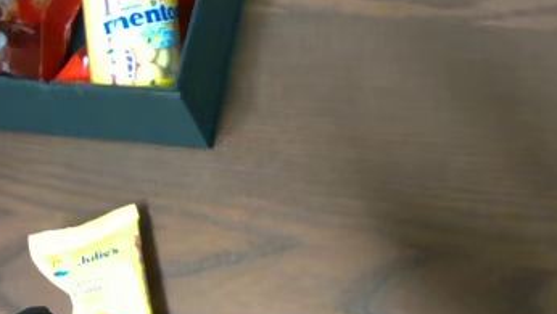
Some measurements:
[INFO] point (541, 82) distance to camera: 14 inches
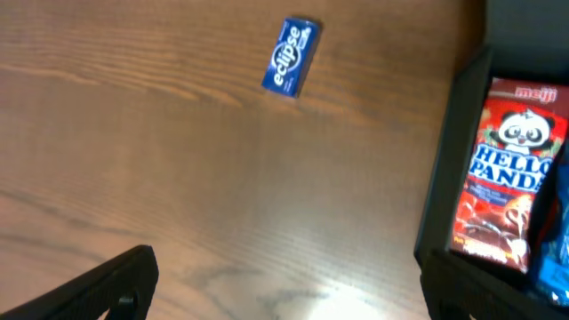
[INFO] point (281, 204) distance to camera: 13 inches
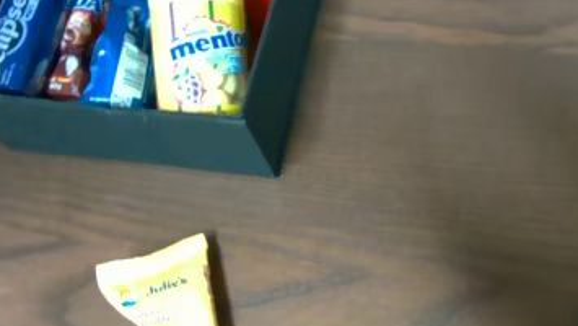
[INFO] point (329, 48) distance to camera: 16 inches
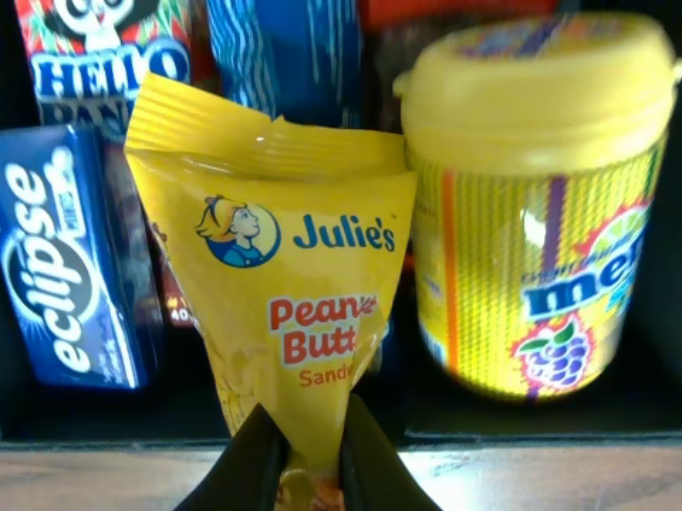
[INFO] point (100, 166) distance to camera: 5 inches
